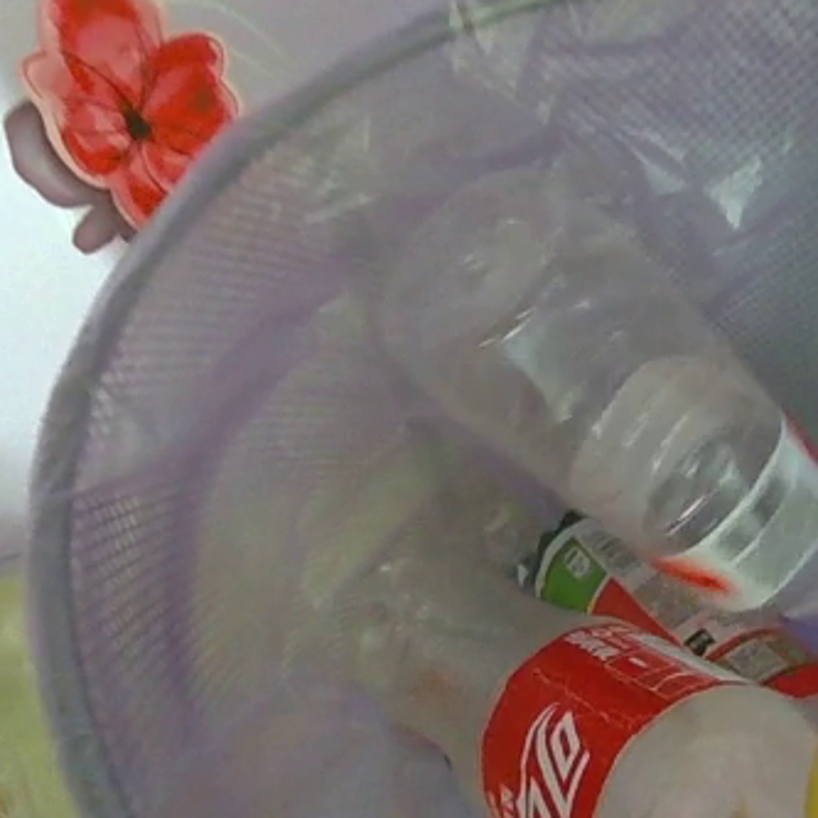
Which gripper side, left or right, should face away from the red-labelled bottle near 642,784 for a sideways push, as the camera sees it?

left

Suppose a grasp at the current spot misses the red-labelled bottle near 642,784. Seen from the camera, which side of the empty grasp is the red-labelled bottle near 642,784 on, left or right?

right

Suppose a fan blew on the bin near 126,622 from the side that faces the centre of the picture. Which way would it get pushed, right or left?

left

